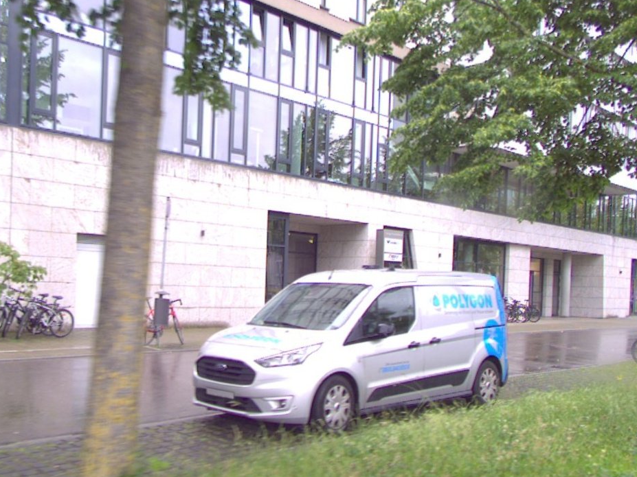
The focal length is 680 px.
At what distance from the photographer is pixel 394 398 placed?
783cm

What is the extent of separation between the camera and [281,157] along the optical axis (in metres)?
22.9

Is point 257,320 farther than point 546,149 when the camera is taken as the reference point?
No

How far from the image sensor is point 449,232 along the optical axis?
29.9 metres

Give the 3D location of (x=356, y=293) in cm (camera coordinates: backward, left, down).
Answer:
(-931, -49, 72)

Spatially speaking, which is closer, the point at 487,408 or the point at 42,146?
the point at 487,408

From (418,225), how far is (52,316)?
16.8 metres

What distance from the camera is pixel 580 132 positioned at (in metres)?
11.8

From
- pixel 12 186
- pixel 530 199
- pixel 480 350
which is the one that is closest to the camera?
pixel 480 350

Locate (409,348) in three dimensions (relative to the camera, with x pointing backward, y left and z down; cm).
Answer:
(-805, -102, 123)

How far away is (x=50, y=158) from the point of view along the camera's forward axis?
16376mm

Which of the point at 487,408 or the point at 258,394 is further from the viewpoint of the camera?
the point at 487,408

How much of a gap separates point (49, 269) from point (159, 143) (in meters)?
14.3

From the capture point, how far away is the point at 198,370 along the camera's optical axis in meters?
7.40

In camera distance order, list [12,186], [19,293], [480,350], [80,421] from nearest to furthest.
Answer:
[480,350] → [19,293] → [12,186] → [80,421]

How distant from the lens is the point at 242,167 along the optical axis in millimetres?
21191

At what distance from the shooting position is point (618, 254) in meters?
43.6

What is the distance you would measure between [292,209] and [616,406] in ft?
54.5

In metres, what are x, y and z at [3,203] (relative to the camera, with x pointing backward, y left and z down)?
(-15.39, 7.46, -0.84)

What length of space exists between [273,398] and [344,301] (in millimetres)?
2773

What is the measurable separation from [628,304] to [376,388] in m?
41.4

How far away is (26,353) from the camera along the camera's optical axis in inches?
480

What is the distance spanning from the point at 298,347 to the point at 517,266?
97.2ft
